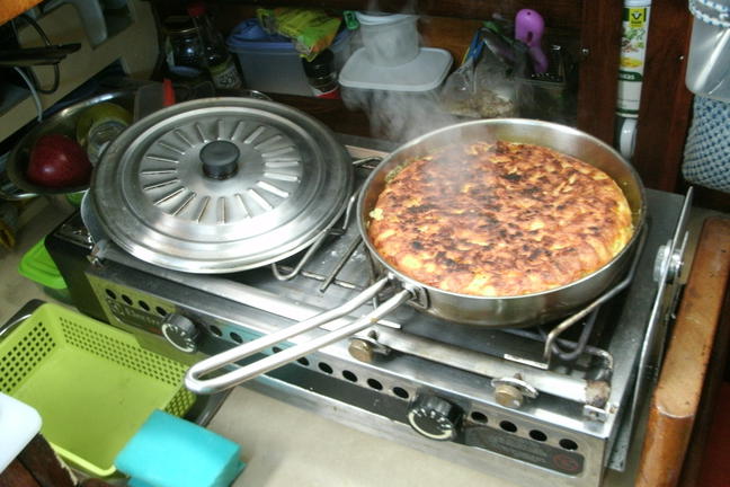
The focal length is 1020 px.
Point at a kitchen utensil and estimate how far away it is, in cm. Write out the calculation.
Pixel: (432, 294)
Edges: (188, 386), (628, 166)
Size in the image = √((628 − 188)² + (386 − 166)²) = 492 px
Physical size ≈ 43.0 cm
Depth = focal length × physical size ÷ size in the image = 1020 × 43.0 ÷ 492 = 89.1 cm
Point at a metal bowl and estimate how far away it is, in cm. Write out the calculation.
Pixel: (61, 127)
Edges: (10, 182), (131, 90)
Size in the image = √((131 − 10)² + (182 − 90)²) = 152 px
Physical size ≈ 17.9 cm
Depth = focal length × physical size ÷ size in the image = 1020 × 17.9 ÷ 152 = 120.1 cm
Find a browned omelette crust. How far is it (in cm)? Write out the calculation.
Pixel: (499, 219)
Edges: (371, 221), (630, 217)
Size in the image = √((630 − 371)² + (221 − 217)²) = 259 px
Physical size ≈ 24.8 cm
Depth = focal length × physical size ÷ size in the image = 1020 × 24.8 ÷ 259 = 97.7 cm
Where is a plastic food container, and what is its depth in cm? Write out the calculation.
Pixel: (276, 59)
Edges: (229, 50), (343, 64)
Size in the image = √((343 − 229)² + (64 − 50)²) = 115 px
Physical size ≈ 15.6 cm
Depth = focal length × physical size ÷ size in the image = 1020 × 15.6 ÷ 115 = 138.4 cm
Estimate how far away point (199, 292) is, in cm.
103.3
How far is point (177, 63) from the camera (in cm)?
140.9
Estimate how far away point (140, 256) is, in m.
1.032
